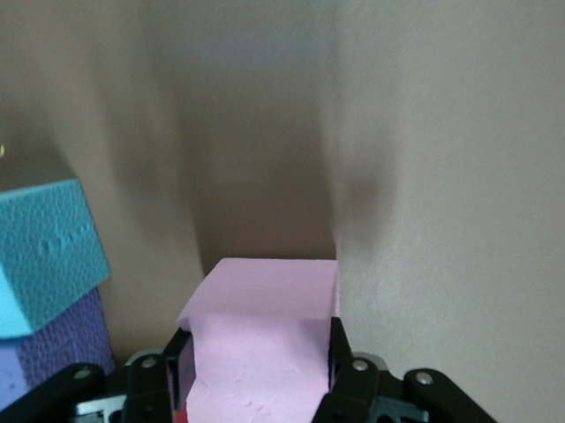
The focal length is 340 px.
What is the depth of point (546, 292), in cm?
17.5
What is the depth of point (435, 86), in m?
0.15
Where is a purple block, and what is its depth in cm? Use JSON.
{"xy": [75, 338], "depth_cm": 18.8}
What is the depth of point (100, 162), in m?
0.18
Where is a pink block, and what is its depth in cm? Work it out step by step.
Location: (258, 316)
Edges: (194, 340), (328, 342)
Apparent span = √((328 - 194)² + (342 - 340)²) = 134 px
Real span ≈ 5.2 cm
Distance from the camera = focal length × real span / apparent span = 340 × 5.2 / 134 = 13.2 cm
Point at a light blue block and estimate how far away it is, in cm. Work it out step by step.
Location: (54, 262)
Edges: (54, 182), (54, 318)
Apparent span = 318 - 182 = 136 px
Real span ≈ 6.7 cm
Distance from the camera = focal length × real span / apparent span = 340 × 6.7 / 136 = 16.8 cm
